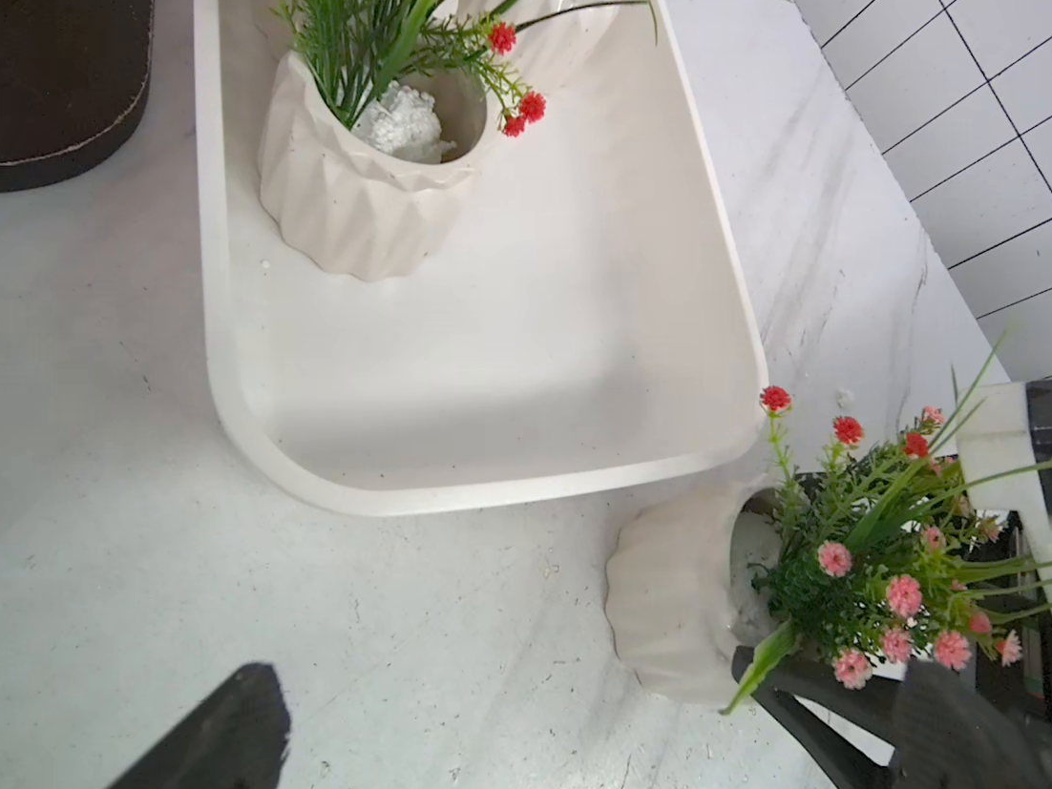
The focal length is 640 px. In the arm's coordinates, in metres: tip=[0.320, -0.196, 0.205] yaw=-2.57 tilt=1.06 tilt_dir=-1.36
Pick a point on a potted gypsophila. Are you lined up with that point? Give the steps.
Potted gypsophila: pixel (672, 594)
Going straight down, the gripper lands at: (299, 691)
Error right in the picture ≈ 0.137 m
Error up in the picture ≈ 0.036 m
Picture right, in the arm's axes = (cos(yaw), sin(yaw)) = (cos(-2.57), sin(-2.57)) = (-0.841, -0.541)
Picture up, in the arm's axes = (-sin(yaw), cos(yaw)) = (0.541, -0.841)
Move = error right × picture right + error up × picture up = 0.137 × (-0.841, -0.541) + 0.036 × (0.541, -0.841) = (-0.096, -0.104) m
New position = tip + move = (0.320, -0.196) + (-0.096, -0.104) = (0.224, -0.300) m
Distance to move = √((-0.096)² + (-0.104)²) = 0.142 m
Lined up (within 0.02 m)? 0.142 ≥ 0.02, so no
